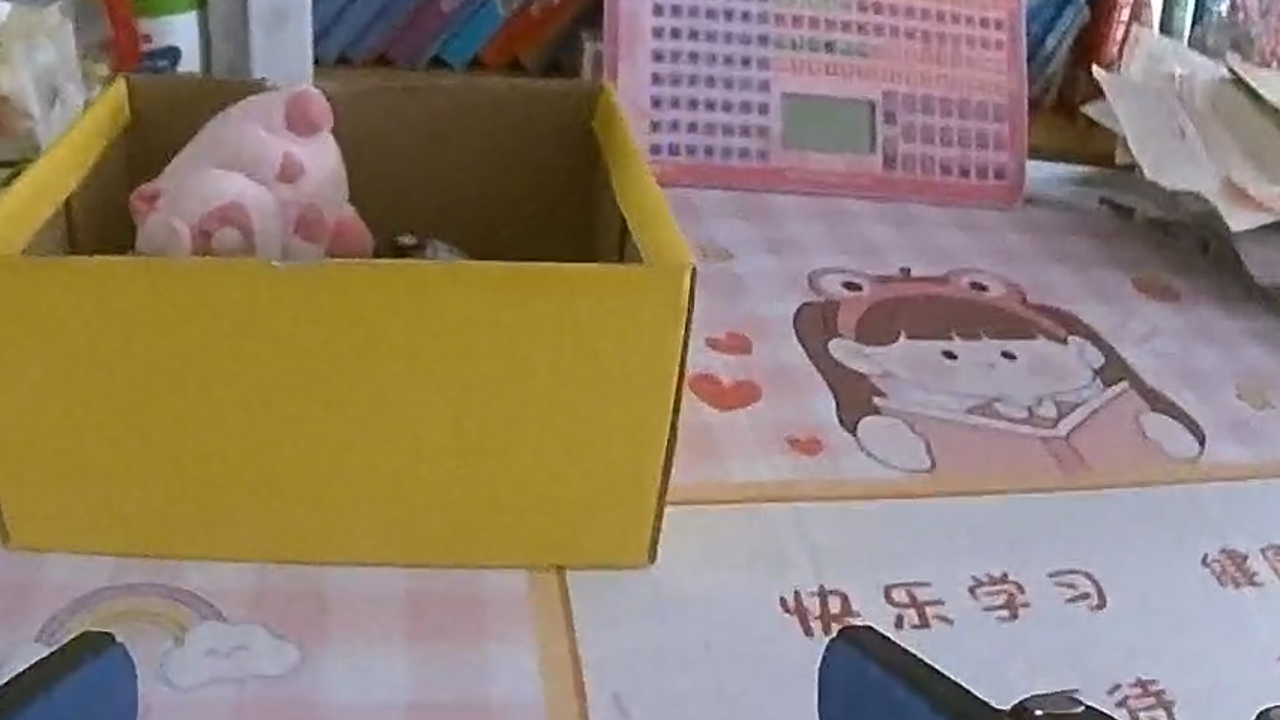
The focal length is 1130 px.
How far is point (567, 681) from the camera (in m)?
0.35
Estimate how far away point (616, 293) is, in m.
0.34
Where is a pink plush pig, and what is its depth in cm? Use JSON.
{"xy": [256, 184], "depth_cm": 44.6}
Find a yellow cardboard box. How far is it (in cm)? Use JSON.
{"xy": [490, 408], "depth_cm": 35.8}
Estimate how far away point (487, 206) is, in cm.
54.0
